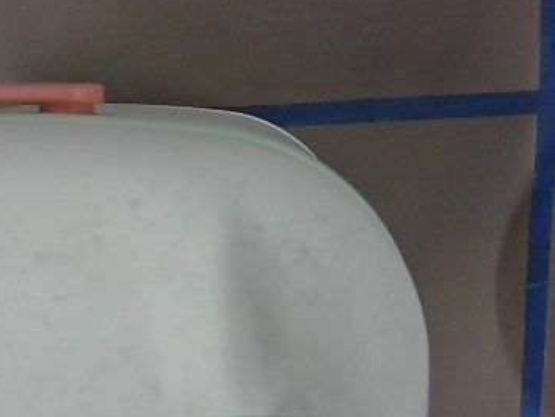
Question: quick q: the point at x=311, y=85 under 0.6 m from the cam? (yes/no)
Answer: Yes

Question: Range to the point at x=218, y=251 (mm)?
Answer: Approx. 153 mm

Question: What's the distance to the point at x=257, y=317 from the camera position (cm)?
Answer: Approx. 15.5 cm

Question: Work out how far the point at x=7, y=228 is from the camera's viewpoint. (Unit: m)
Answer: Approx. 0.150 m

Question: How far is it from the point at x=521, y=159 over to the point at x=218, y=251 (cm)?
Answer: Approx. 21.9 cm

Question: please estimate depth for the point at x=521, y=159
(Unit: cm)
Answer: Approx. 33.4 cm

